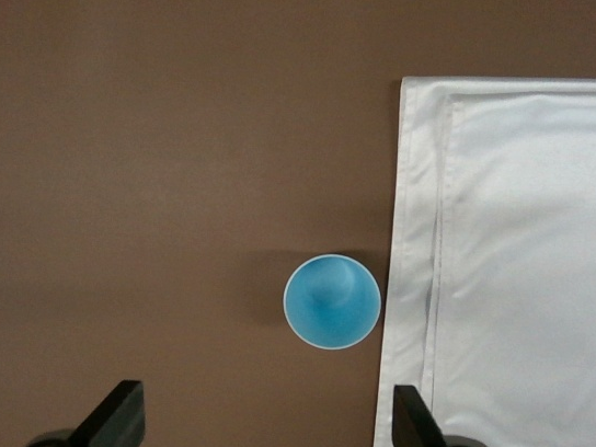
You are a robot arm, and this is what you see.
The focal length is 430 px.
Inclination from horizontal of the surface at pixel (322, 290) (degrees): 1°
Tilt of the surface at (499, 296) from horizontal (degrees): 1°
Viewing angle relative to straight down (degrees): 3°
